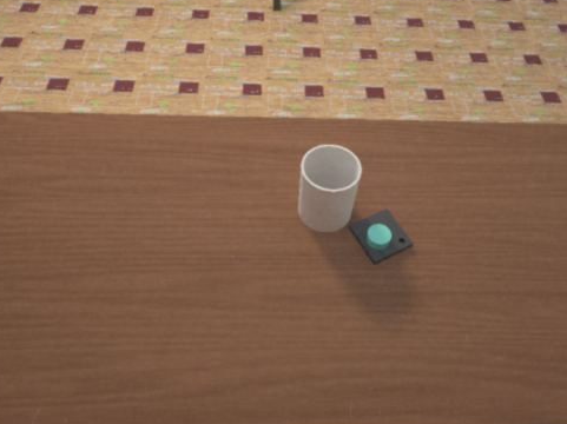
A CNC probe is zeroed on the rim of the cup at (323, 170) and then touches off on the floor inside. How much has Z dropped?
99 millimetres

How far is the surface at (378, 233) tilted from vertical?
90°

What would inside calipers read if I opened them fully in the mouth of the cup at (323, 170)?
78 millimetres

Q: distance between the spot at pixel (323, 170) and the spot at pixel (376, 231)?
121 millimetres

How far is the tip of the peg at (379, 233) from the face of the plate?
14 millimetres

